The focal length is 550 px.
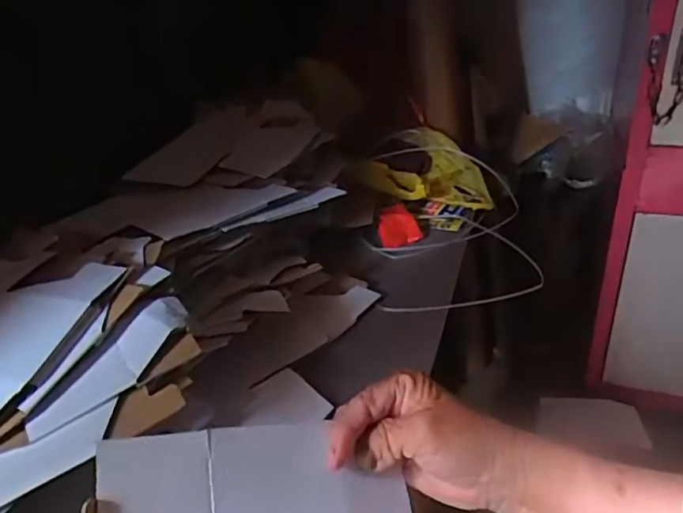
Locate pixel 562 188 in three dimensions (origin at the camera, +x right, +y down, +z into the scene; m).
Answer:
(0.510, -0.158, 1.264)

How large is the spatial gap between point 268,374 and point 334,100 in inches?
33.15

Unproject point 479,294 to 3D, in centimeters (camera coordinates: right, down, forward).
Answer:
(31.8, 8.7, 126.1)

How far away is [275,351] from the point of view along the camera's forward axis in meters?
0.571

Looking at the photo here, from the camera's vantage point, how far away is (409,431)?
1.046ft

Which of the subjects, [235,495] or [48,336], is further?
[48,336]

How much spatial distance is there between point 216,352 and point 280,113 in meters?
0.469

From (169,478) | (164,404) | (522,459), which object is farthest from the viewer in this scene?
(164,404)

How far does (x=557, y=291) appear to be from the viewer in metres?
1.344

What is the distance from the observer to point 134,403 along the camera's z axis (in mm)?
413

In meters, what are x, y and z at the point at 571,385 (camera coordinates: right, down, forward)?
(0.586, 0.327, 1.392)

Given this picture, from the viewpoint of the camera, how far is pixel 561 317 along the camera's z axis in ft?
4.454

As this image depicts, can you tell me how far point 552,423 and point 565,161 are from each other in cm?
59.1

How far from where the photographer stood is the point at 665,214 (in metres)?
0.997

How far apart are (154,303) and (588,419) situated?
1.012 meters

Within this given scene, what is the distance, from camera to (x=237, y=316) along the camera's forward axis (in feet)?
1.868

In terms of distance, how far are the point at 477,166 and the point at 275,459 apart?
0.749 metres

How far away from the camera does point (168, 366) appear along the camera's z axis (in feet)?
1.423

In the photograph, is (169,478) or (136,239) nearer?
(169,478)

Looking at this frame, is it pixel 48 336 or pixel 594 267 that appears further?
pixel 594 267

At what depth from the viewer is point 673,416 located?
1159 mm

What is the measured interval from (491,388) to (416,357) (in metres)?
0.849

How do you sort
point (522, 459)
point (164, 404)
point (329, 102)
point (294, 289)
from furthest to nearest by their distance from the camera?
point (329, 102)
point (294, 289)
point (164, 404)
point (522, 459)
